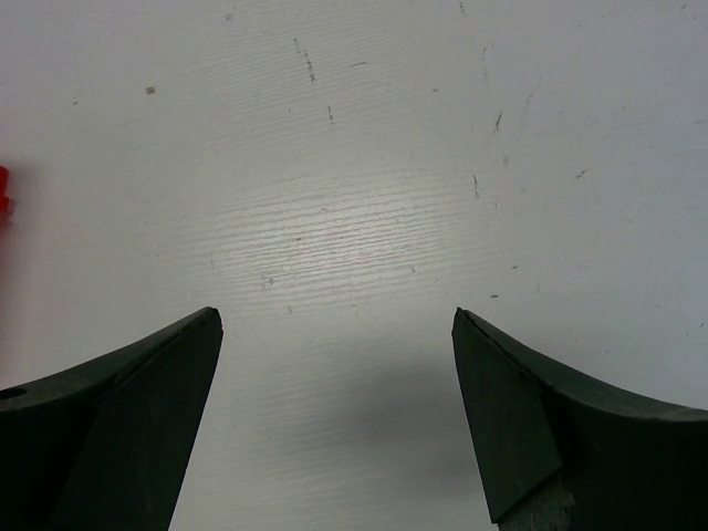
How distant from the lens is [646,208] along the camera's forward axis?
0.855 ft

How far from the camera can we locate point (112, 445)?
0.270 feet

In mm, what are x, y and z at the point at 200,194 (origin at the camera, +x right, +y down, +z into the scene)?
(-103, -52, 289)

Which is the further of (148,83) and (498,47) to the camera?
(148,83)

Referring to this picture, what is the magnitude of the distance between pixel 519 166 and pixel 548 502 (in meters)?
0.229

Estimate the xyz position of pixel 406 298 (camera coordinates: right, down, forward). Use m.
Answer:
(0.033, 0.016, 0.271)

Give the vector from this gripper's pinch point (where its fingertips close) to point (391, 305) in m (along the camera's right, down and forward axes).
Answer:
(0.029, 0.005, 0.122)

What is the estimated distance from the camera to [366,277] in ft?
0.900

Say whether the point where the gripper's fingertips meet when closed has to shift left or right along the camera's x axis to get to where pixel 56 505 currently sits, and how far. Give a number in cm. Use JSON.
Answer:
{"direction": "left", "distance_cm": 4.2}

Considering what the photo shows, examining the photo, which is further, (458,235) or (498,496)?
(458,235)

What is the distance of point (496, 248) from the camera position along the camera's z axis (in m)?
0.268

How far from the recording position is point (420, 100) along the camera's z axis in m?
0.279

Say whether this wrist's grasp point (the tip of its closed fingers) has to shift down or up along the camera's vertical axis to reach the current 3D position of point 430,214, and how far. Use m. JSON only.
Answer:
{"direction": "up", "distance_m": 0.053}

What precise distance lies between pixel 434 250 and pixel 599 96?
141 millimetres

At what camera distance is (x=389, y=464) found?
26.6cm

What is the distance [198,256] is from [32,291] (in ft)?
0.400

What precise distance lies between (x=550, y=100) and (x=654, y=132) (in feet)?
0.214

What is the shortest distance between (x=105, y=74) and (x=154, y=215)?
10.8cm

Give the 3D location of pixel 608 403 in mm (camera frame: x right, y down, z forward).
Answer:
(43, 22, 72)

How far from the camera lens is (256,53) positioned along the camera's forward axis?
292 mm

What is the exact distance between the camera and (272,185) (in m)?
0.284

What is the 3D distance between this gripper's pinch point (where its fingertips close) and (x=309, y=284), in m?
0.131

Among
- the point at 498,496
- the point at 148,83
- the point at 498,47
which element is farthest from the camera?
the point at 148,83

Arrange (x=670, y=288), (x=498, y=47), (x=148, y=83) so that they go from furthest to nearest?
(x=148, y=83) → (x=498, y=47) → (x=670, y=288)

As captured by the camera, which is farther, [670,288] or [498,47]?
[498,47]

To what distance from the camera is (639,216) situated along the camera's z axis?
261mm

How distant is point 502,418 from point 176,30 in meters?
0.324
